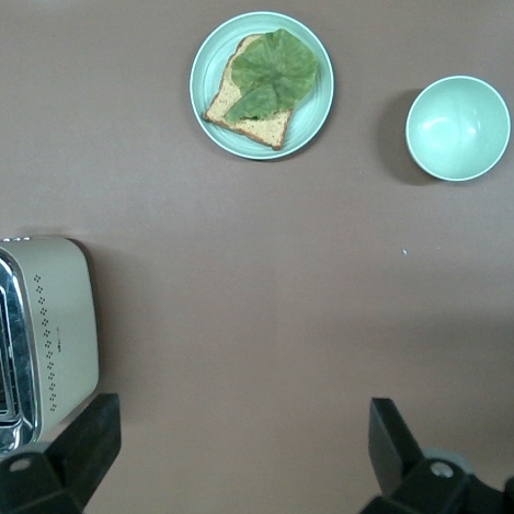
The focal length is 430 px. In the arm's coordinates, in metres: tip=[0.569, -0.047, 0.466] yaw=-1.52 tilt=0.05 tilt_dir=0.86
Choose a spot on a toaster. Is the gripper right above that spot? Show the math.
Toaster: at (16, 296)
Spot straight below the gripper: (277, 284)
Gap right in the image ≈ -0.286 m
Gap up in the image ≈ 0.012 m (measured parallel to the ground, though from here the point appears below the landing spot)
Image right, in the arm's axes = (cos(yaw), sin(yaw)) = (cos(-1.52), sin(-1.52)) = (0.051, -0.999)
Image up, in the arm's axes = (-sin(yaw), cos(yaw)) = (0.999, 0.051)
Move = gap right * image right + gap up * image up = -0.286 * (0.051, -0.999) + 0.012 * (0.999, 0.051) = (-0.003, 0.286) m
New position = tip + move = (0.569, -0.047) + (-0.003, 0.286) = (0.566, 0.239) m
Length of the move = sqrt((-0.003)^2 + 0.286^2) = 0.286 m
Lined up (within 0.02 m)? 0.286 >= 0.02, so no
